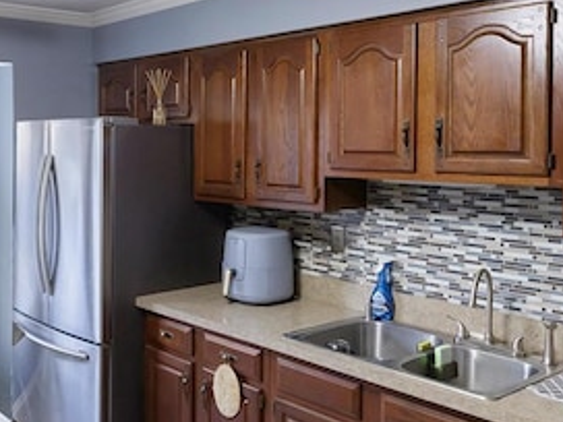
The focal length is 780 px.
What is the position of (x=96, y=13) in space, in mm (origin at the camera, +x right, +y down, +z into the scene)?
(-1012, -1074, 4230)

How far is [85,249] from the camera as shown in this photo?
3453mm

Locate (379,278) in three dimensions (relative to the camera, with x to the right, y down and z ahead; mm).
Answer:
(390, 279, 3257)

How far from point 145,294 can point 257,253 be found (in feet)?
1.88

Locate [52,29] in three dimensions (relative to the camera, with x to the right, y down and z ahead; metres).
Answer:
(-1.24, -0.98, 4.16)

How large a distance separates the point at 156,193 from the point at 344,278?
94cm

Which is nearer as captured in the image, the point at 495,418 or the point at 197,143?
the point at 495,418

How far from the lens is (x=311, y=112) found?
3.17 meters

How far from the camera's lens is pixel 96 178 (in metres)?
3.41

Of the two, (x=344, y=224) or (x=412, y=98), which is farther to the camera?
(x=344, y=224)

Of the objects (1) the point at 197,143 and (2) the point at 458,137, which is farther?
(1) the point at 197,143

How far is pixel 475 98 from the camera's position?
2.65m

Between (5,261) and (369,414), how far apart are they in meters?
2.42

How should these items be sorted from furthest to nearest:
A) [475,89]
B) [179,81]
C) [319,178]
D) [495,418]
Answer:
[179,81], [319,178], [475,89], [495,418]

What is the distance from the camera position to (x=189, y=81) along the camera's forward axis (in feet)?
12.3

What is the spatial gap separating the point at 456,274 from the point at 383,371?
721 millimetres

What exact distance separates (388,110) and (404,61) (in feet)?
0.58

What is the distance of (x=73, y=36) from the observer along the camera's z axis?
14.0 ft

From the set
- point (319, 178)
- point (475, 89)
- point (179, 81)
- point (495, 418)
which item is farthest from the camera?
point (179, 81)

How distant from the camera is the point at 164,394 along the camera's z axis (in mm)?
3464

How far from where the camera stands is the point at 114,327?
344 centimetres

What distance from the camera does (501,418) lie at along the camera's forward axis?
2200 millimetres

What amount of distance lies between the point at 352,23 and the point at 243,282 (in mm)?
1175
